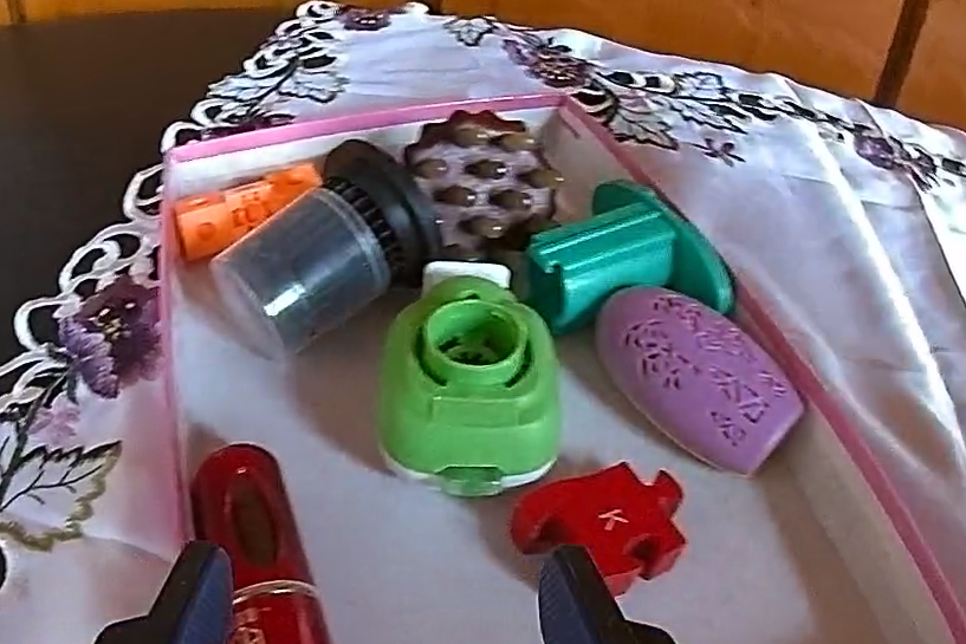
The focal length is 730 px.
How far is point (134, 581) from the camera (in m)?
0.190
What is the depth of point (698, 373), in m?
0.204
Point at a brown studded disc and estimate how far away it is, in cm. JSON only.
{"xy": [483, 168], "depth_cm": 24.2}
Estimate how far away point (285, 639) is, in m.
0.157
